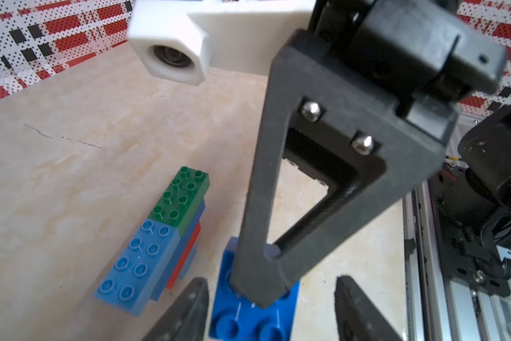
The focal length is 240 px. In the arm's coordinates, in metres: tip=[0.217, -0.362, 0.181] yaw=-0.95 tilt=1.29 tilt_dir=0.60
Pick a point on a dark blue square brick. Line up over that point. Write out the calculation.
Dark blue square brick: pixel (253, 318)
Spot straight below the gripper: (270, 288)
Offset right in the image: about -0.006 m
Offset up in the image: about -0.008 m
Image right, in the arm's axes = (cos(yaw), sin(yaw)) = (cos(-0.95), sin(-0.95)) = (0.582, -0.813)
Image up, in the arm's axes = (-sin(yaw), cos(yaw)) = (0.813, 0.582)
Move = offset right * image right + offset up * image up = -0.006 * (0.582, -0.813) + (-0.008) * (0.813, 0.582) = (-0.010, 0.000) m
Goal = tip + move = (0.217, -0.362) + (-0.010, 0.000) = (0.207, -0.362) m
Length of the move = sqrt((-0.010)^2 + 0.000^2) = 0.010 m
Lined up before the move (within 0.02 m)? 0.010 < 0.02, so yes
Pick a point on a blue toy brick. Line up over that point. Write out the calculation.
Blue toy brick: pixel (156, 246)
Spot straight below the gripper: (270, 288)
Offset right in the image: about -0.088 m
Offset up in the image: about 0.062 m
Image right, in the arm's axes = (cos(yaw), sin(yaw)) = (cos(-0.95), sin(-0.95)) = (0.582, -0.813)
Image up, in the arm's axes = (-sin(yaw), cos(yaw)) = (0.813, 0.582)
Move = offset right * image right + offset up * image up = -0.088 * (0.582, -0.813) + 0.062 * (0.813, 0.582) = (-0.001, 0.108) m
Goal = tip + move = (0.217, -0.362) + (-0.001, 0.108) = (0.216, -0.254) m
Length of the move = sqrt((-0.001)^2 + 0.108^2) = 0.108 m
Lined up before the move (within 0.02 m)? 0.108 >= 0.02, so no
